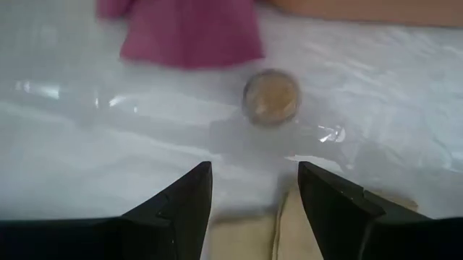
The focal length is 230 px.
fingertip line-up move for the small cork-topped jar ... right 1.3 cm, up 2.1 cm
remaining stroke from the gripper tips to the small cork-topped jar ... 5.5 cm
